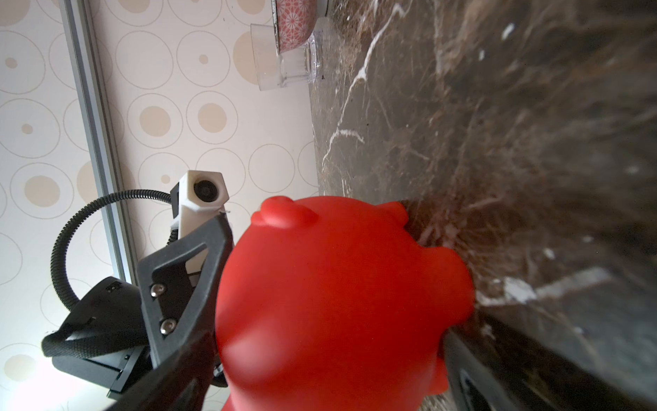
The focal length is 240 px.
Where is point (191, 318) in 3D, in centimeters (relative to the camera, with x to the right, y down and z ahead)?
(-6.8, 5.3, 11.8)

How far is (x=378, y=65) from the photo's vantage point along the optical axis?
5.91 inches

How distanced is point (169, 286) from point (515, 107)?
0.179 metres

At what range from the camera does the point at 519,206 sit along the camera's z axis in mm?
68

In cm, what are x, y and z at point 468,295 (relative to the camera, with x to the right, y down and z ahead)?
(5.3, 3.2, 8.9)

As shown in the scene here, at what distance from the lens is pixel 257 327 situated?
0.267ft

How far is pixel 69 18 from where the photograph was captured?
16.77 inches

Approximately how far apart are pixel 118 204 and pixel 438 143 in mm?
609

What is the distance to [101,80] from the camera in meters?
0.469

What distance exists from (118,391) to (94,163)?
442mm

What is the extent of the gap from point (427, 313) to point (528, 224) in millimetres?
44

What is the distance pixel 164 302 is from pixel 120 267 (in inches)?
19.50

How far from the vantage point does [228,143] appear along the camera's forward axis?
52.7cm

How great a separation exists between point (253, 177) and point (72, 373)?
0.401m

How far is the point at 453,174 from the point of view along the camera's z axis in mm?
93

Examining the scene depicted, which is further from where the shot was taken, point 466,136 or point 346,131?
point 346,131

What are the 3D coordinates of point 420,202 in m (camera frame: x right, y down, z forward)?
(0.046, -0.001, 0.119)

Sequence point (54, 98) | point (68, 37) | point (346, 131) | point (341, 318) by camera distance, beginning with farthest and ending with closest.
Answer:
point (54, 98) > point (68, 37) > point (346, 131) > point (341, 318)

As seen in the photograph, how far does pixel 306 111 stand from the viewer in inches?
21.61

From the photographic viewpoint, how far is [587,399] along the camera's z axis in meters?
0.056

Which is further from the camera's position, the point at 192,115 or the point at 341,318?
the point at 192,115

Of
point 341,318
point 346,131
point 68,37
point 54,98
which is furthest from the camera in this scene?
point 54,98
